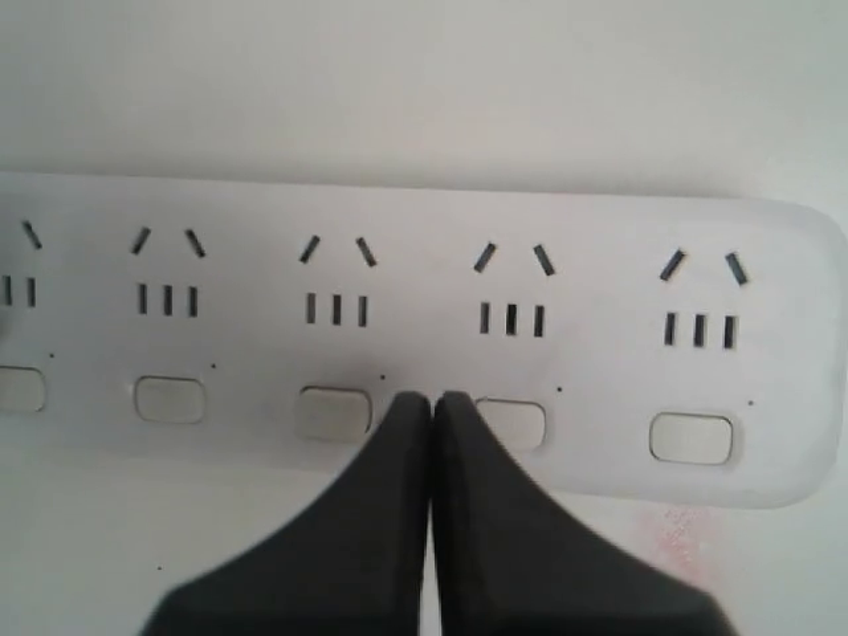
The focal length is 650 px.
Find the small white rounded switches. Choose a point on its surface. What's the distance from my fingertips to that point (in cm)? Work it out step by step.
Where the fingertips would meet: pixel (431, 474), depth ≈ 12.0 cm
Small white rounded switches: pixel (333, 412), depth ≈ 16.2 cm
Forward = object depth - fingertip depth = 16.2 - 12.0 = 4.2 cm
Right of the fingertips ≈ -2.4 cm
Down from the fingertips ≈ -0.3 cm
Total distance = √(forward² + right² + down²) = √(4.2² + (-2.4)² + (-0.3)²) = 4.8 cm
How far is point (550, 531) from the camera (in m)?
0.07
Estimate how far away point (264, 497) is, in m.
0.18
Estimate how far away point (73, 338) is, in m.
0.17
